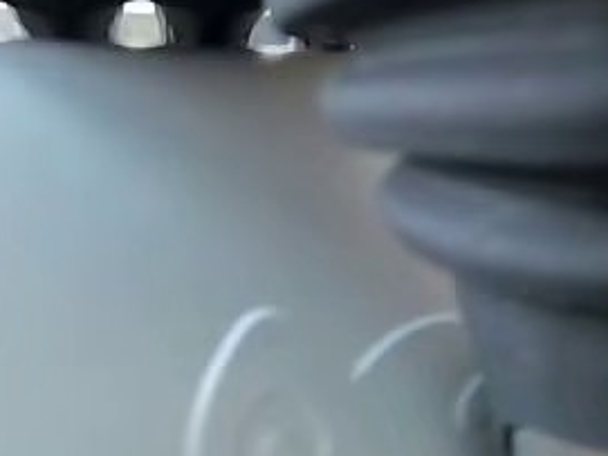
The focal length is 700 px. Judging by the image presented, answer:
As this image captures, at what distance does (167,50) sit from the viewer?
0.09 m

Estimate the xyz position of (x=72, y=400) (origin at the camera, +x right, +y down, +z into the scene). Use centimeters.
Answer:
(-2.3, 1.7, 6.5)

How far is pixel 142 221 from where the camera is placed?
7.4cm

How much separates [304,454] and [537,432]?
0.02 metres

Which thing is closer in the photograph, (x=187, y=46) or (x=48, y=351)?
(x=48, y=351)

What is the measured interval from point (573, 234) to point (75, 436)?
0.156 ft

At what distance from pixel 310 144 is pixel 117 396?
38 millimetres

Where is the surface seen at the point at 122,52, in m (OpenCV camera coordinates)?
(-0.022, -0.020, 0.086)

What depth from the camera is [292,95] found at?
3.51 inches

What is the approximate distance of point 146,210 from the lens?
7.4cm

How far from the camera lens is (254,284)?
76mm

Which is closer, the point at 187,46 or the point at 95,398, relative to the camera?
the point at 95,398

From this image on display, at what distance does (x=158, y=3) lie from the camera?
0.282ft

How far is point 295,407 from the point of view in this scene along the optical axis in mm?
75

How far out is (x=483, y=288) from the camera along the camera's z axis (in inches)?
2.66

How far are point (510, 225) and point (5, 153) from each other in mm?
49

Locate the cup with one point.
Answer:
[14,423]
